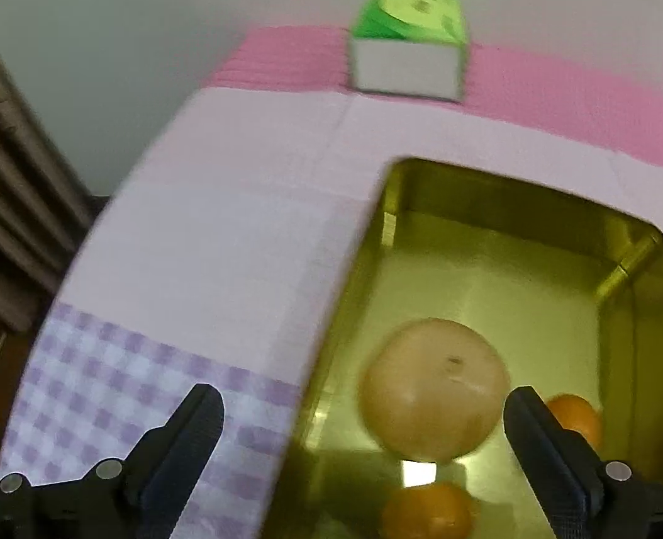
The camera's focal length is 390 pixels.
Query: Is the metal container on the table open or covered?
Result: Open
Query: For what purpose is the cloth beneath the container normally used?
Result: Covering and protecting a table
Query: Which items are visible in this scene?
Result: Gold tray, pale round fruit, two orange round items, green and white box, tablecloth, curtain-like fabric, gripper fingers
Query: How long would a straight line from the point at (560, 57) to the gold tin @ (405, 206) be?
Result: 29.8 cm
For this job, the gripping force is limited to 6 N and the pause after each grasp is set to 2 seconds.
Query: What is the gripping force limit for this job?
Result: 6 N
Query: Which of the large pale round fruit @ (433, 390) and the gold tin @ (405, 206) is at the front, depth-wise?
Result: The large pale round fruit
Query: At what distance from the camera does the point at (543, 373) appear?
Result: 18.1 cm
